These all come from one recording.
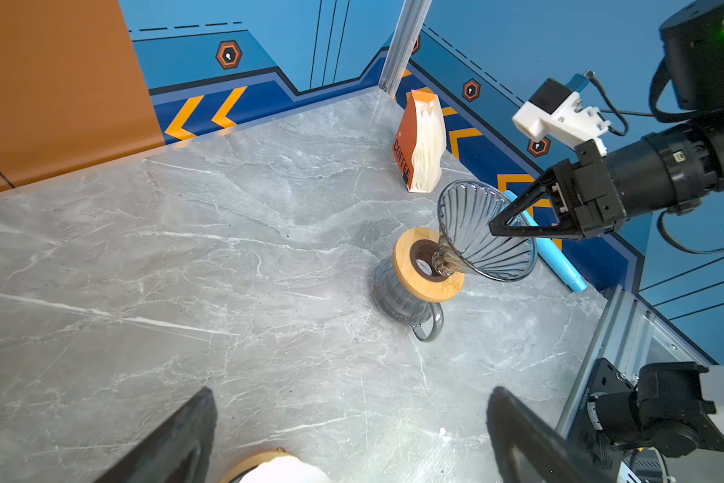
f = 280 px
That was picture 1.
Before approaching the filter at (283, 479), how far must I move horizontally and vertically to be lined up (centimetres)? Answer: left by 4.2 / down by 11.2
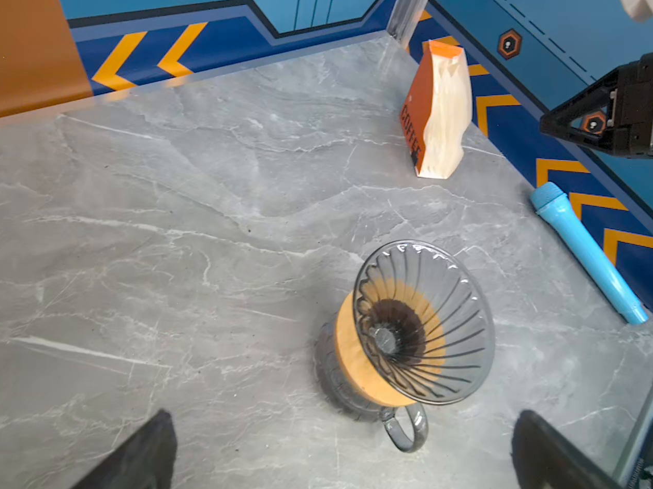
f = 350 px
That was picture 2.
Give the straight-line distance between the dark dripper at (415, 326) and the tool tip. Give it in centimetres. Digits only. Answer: 21.5
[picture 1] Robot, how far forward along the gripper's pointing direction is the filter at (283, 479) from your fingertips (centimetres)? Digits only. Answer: 3.3
